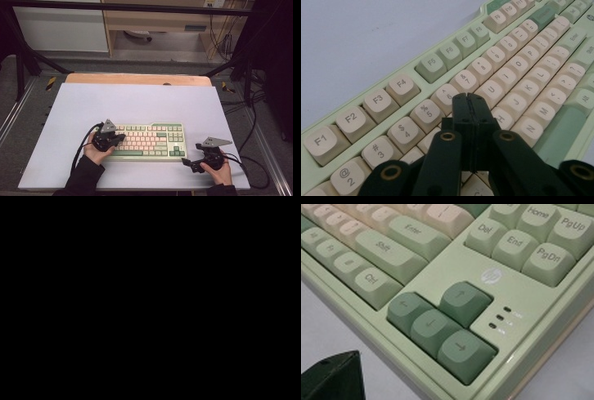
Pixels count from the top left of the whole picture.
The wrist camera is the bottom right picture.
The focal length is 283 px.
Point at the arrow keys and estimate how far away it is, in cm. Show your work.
Pixel: (440, 327)
Endpoints: (420, 344), (445, 316)
Apparent size = √((445 - 420)² + (344 - 316)²) = 38 px
True size ≈ 1.6 cm
Depth = focal length × true size / apparent size = 283 × 1.6 / 38 = 11.9 cm
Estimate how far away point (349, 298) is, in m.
0.148
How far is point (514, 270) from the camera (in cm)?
13.2
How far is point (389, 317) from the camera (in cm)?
13.4
